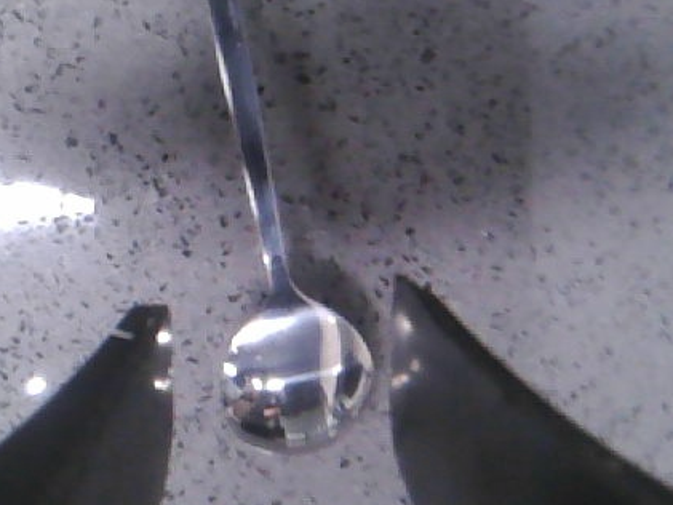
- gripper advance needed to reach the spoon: 6.3 cm.
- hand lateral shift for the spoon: 0.3 cm to the right.
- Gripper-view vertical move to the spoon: Down.
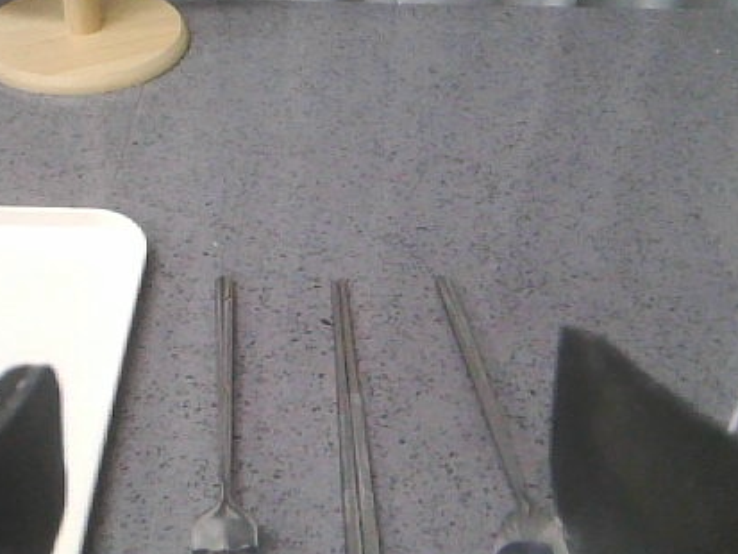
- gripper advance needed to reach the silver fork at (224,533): 17.2 cm.
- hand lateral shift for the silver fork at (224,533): 3.2 cm to the left.
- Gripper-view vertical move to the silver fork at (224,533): Down.
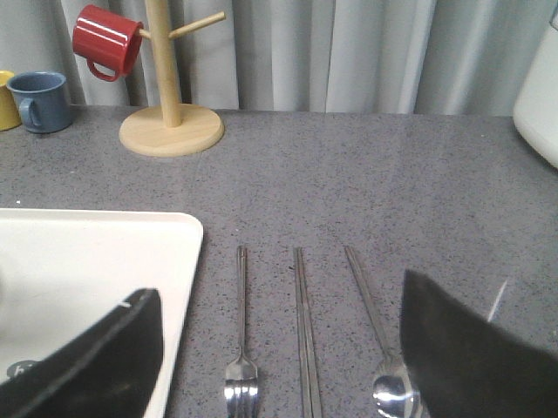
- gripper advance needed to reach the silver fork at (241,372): 16.9 cm.
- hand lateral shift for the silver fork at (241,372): 3.2 cm to the left.
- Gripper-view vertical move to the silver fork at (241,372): Down.
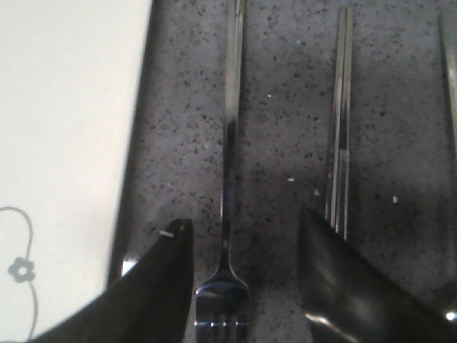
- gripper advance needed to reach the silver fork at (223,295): 4.8 cm.
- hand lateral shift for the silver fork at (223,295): 1.1 cm to the left.
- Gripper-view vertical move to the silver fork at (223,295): Down.
